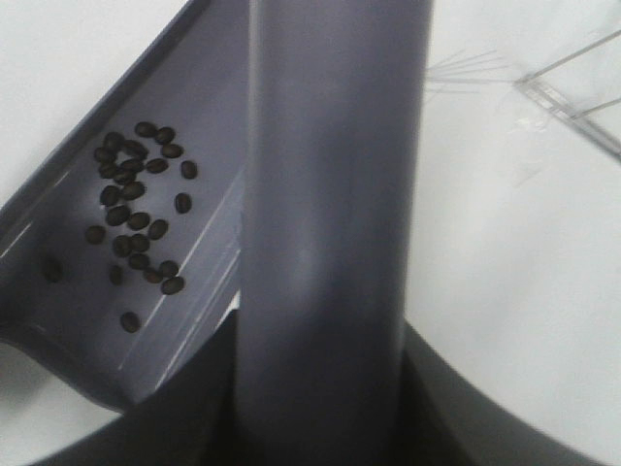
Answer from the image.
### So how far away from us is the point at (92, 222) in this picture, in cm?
About 24.4cm from the camera.

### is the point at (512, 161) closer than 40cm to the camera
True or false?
true

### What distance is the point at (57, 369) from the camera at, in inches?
Roughly 9.5in.

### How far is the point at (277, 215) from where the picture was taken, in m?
Estimated at 0.084m.

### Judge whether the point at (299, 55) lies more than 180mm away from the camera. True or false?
false

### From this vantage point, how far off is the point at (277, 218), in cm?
The camera is 8.4cm from the point at (277, 218).

